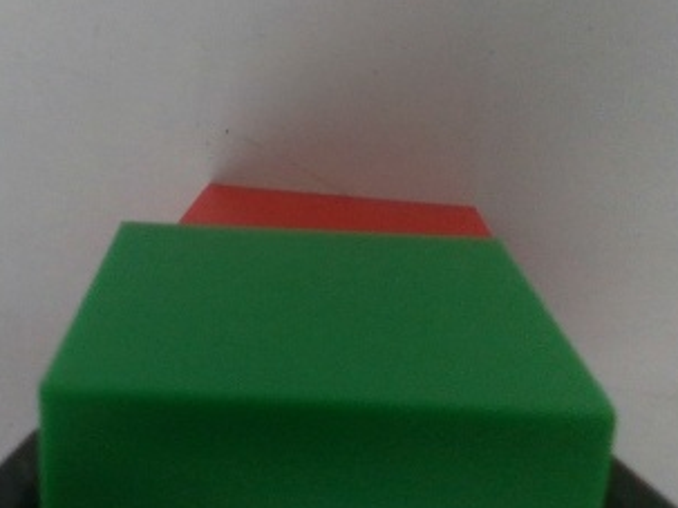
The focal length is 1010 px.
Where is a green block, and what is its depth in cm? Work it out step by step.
Location: (325, 439)
Edge pixels: (39, 431), (614, 431)
Size in the image = 614 − 39 = 575 px
Real size ≈ 5.3 cm
Depth = focal length × real size ÷ size in the image = 1010 × 5.3 ÷ 575 = 9.3 cm
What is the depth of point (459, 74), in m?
0.170
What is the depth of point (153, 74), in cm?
17.5
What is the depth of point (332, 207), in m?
0.173
